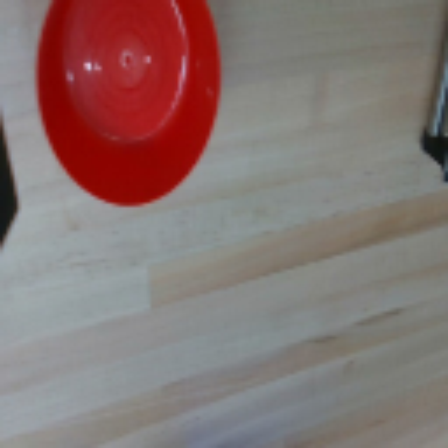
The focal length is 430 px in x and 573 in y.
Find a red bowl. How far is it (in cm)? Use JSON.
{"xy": [127, 92], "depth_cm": 32.1}
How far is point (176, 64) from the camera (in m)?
0.323
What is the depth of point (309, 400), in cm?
53.5
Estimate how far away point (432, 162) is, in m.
0.460
